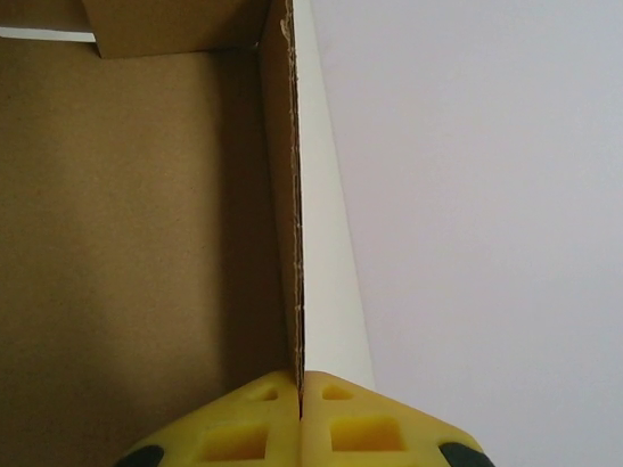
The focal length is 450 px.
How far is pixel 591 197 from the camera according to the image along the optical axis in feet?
1.620

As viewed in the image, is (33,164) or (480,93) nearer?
(33,164)

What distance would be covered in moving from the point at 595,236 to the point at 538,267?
2.62 inches

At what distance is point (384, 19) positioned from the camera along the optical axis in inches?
20.30

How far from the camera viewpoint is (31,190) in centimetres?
11.9

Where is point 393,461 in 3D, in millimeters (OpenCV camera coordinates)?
(11, 31, 60)

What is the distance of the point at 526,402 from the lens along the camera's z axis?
1.819ft

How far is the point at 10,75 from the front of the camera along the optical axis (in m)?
0.120

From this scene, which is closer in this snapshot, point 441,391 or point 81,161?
point 81,161

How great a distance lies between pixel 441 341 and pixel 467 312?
5.0 cm

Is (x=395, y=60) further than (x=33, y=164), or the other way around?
(x=395, y=60)

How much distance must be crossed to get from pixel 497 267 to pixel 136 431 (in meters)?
0.493

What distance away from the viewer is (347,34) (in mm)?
530

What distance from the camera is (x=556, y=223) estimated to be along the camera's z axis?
19.98 inches

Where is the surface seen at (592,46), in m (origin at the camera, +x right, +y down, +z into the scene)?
(0.291, -0.194, 0.465)

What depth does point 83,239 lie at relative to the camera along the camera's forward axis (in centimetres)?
12.1

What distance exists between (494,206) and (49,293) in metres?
0.495

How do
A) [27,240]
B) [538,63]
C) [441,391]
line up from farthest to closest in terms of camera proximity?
[441,391], [538,63], [27,240]

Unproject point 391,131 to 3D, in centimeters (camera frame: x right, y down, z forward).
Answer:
(9.5, -12.3, 53.7)

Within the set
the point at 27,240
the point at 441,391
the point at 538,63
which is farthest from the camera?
the point at 441,391

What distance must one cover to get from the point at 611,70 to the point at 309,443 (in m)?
0.545

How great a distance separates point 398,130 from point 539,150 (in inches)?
6.15

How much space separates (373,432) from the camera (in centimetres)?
7.4
